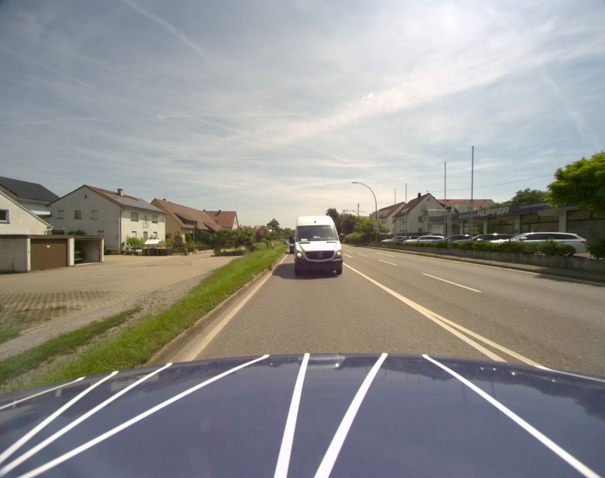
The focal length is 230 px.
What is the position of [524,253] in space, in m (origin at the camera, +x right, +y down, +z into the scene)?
(10.43, 0.67, 10.48)

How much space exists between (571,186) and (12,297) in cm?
2116

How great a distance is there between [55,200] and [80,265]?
83.4 feet

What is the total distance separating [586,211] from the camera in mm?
8252

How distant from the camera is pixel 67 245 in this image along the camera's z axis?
60.9 ft

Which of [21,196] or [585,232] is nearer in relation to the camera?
[585,232]

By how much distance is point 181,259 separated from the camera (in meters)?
26.3

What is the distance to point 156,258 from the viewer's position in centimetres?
2846

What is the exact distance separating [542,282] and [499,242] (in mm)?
8299

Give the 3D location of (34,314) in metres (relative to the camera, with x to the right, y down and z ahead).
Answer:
(-7.70, 2.18, 6.82)

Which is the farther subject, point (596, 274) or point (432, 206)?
point (432, 206)

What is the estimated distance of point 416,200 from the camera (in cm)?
5841

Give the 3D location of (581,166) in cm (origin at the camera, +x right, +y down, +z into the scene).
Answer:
(998, -259, 795)

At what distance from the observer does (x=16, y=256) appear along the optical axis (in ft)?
52.0

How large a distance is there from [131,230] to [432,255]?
126 ft

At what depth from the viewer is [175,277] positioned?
13.0m

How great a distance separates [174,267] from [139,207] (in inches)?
898

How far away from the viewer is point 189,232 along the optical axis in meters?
48.6

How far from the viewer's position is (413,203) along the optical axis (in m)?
58.4

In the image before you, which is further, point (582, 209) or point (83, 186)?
point (83, 186)

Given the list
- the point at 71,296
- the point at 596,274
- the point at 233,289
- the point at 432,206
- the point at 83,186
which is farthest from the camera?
the point at 432,206

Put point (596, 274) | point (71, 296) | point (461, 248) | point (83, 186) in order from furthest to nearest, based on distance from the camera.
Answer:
point (83, 186), point (461, 248), point (71, 296), point (596, 274)

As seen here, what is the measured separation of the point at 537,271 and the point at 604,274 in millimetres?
1651
